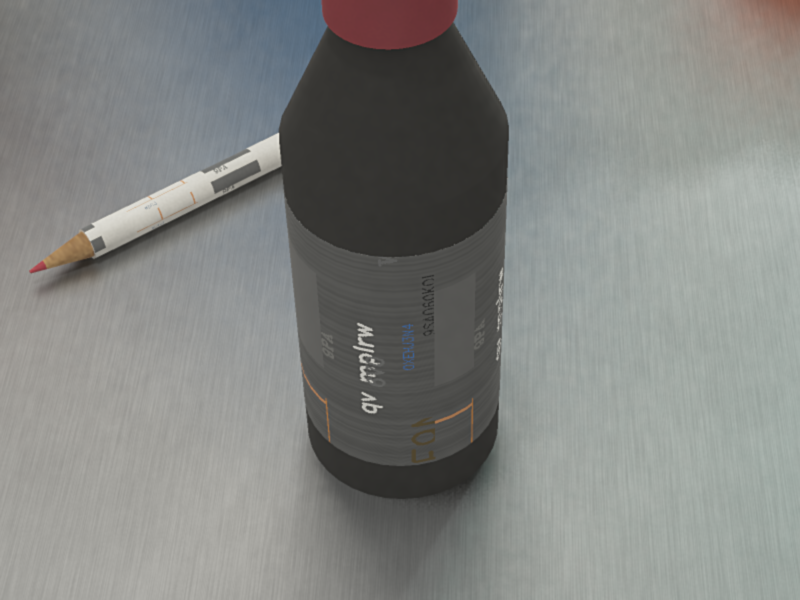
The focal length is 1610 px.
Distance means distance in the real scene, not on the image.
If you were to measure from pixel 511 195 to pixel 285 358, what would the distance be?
0.10m

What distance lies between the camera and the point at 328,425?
1.416 feet

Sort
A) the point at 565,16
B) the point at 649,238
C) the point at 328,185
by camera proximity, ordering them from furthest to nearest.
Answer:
the point at 565,16
the point at 649,238
the point at 328,185

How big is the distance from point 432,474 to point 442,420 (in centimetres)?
2.2

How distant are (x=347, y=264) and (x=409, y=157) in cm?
3.4

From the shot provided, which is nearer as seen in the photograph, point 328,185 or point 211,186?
point 328,185

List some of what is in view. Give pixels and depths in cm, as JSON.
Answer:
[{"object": "pen", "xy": [167, 204], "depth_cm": 51.2}]

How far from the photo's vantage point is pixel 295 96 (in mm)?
373

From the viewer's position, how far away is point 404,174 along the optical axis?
359 millimetres

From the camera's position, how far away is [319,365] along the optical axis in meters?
0.41

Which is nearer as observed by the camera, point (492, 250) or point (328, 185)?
point (328, 185)

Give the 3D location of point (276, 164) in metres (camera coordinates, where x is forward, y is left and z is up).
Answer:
(0.530, 0.041, 0.045)

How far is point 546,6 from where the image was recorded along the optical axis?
1.946 ft

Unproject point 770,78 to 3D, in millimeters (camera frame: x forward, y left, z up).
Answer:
(562, -129, 77)

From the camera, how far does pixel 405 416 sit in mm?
416

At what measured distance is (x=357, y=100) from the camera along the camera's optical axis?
1.161 ft

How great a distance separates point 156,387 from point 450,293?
0.400ft

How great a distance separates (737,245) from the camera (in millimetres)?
506
